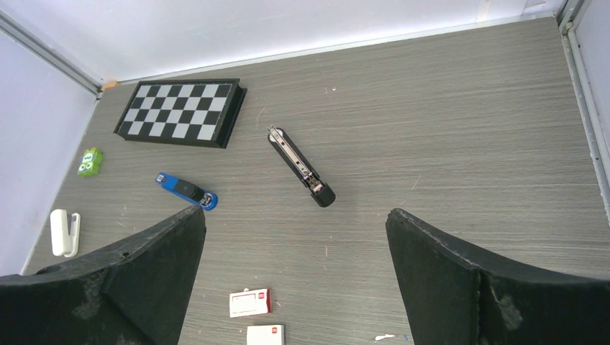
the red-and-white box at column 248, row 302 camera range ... 500 mm
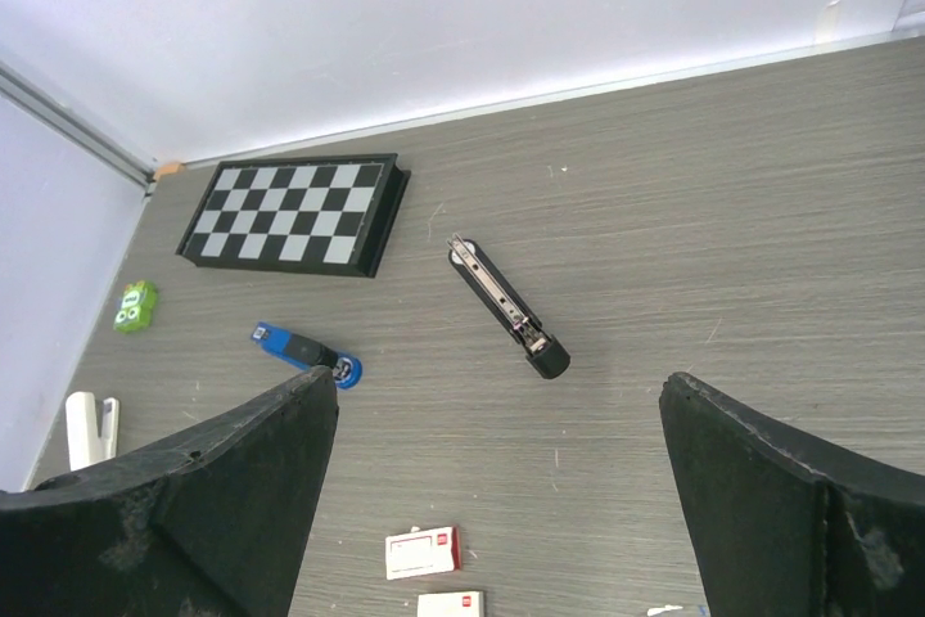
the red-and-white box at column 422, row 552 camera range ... 498 mm
